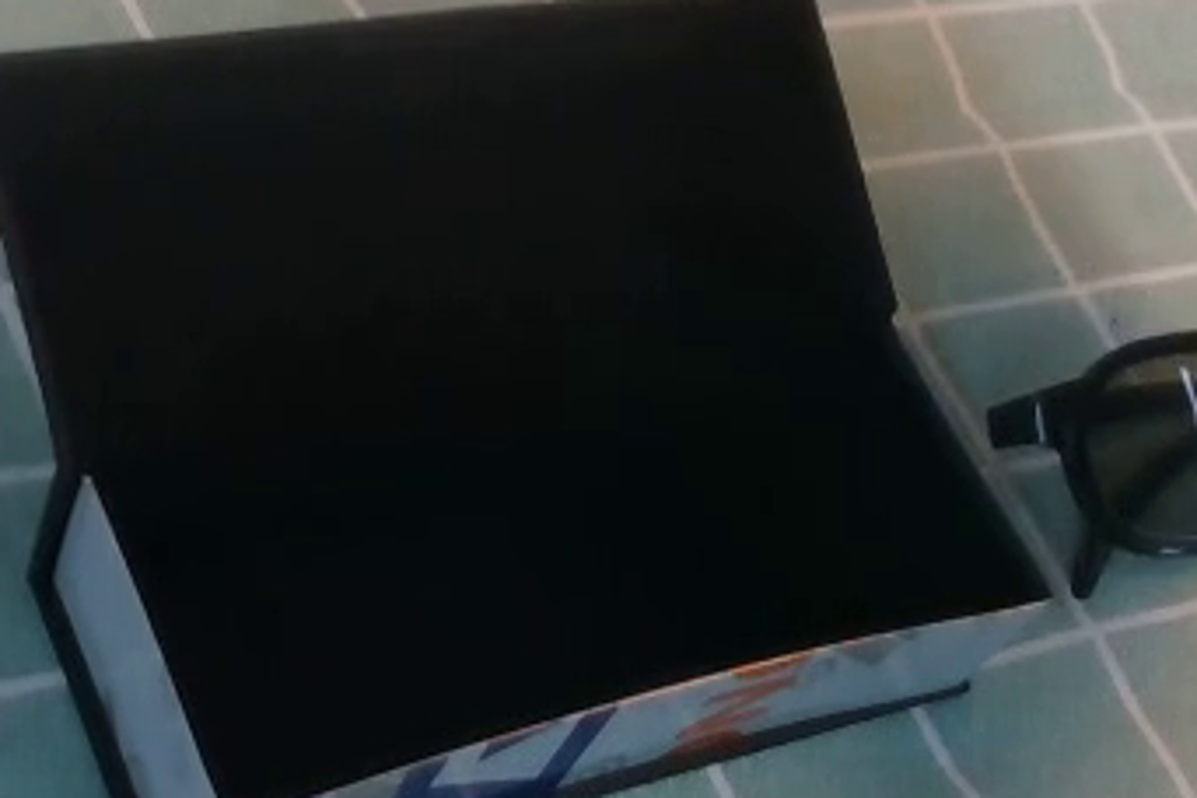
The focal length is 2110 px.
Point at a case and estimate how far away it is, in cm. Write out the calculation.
Position in the image: (467, 428)
Opposite edges: (385, 19), (606, 790)
Apparent size = √((606 − 385)² + (790 − 19)²) = 802 px
True size ≈ 13.8 cm
Depth = focal length × true size / apparent size = 2110 × 13.8 / 802 = 36.3 cm
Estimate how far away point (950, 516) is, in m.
0.375
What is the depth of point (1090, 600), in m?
0.425
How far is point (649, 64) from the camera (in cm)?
37.7
